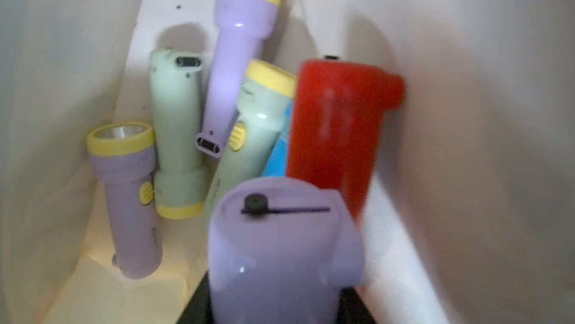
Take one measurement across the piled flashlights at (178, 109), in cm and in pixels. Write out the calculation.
Physical size ≈ 11.0 cm
Opposite edges: (176, 50), (183, 219)
Apparent size = √((183 - 176)² + (219 - 50)²) = 169 px
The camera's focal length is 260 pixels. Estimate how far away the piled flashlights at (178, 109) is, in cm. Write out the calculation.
Distance = focal length · physical size / apparent size = 260 · 11.0 / 169 = 16.9 cm
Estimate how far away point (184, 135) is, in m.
0.182
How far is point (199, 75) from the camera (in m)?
0.182
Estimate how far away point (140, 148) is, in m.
0.178
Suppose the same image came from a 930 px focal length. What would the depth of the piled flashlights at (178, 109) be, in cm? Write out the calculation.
Distance = focal length · physical size / apparent size = 930 · 11.0 / 169 = 60.5 cm
